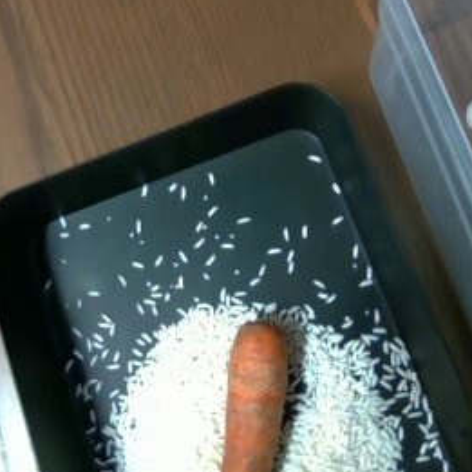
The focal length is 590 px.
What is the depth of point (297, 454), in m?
0.283
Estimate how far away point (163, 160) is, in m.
0.302
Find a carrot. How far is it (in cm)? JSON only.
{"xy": [259, 364], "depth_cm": 26.6}
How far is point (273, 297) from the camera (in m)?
0.297
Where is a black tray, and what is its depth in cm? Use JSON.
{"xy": [246, 143], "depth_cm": 30.9}
